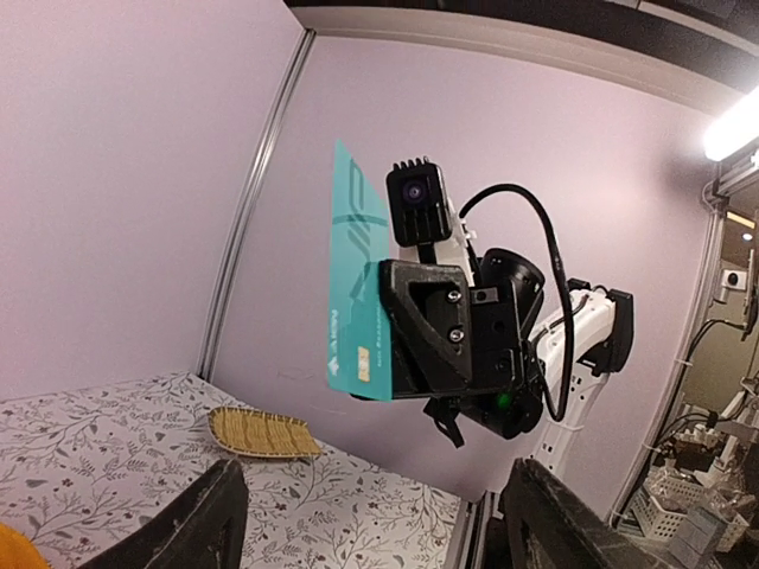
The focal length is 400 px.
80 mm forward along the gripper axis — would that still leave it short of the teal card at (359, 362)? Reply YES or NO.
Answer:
NO.
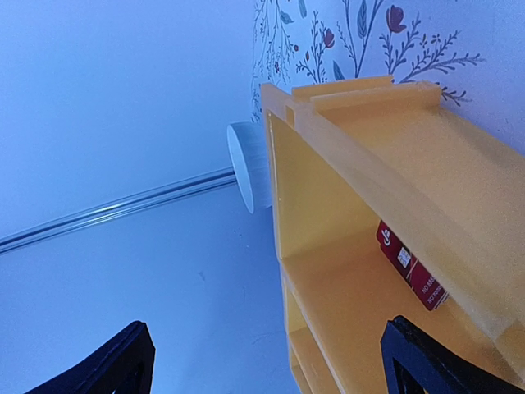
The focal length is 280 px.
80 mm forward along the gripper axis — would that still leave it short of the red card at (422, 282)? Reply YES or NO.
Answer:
NO.
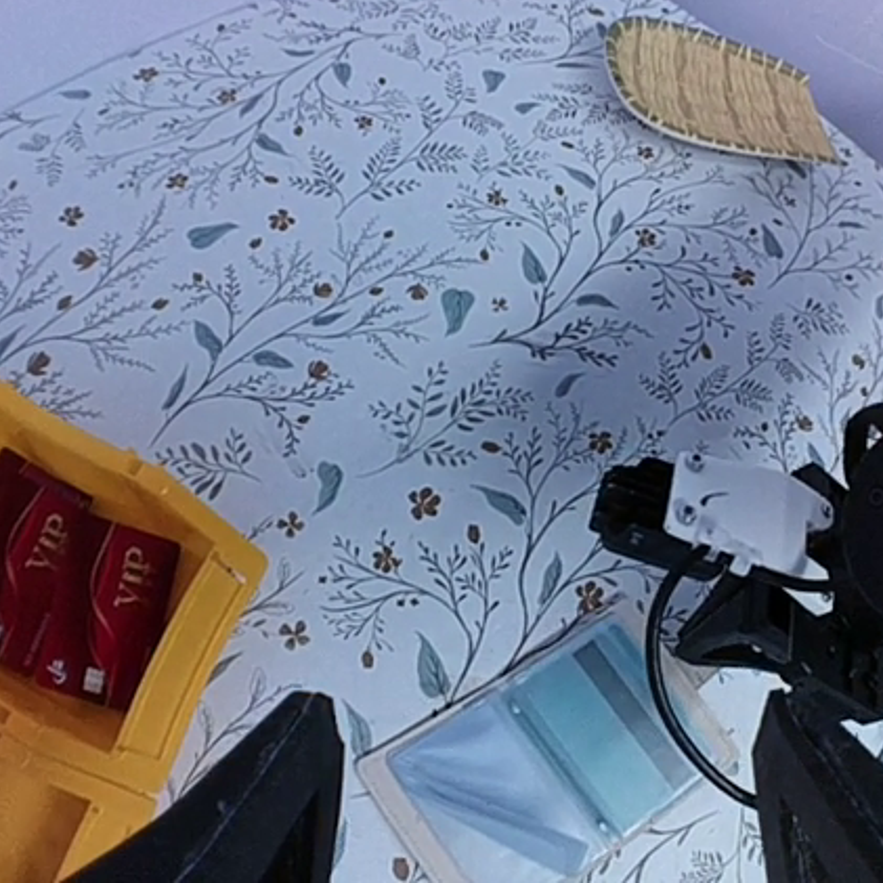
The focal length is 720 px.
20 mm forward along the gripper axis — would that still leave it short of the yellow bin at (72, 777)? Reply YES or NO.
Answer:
YES.
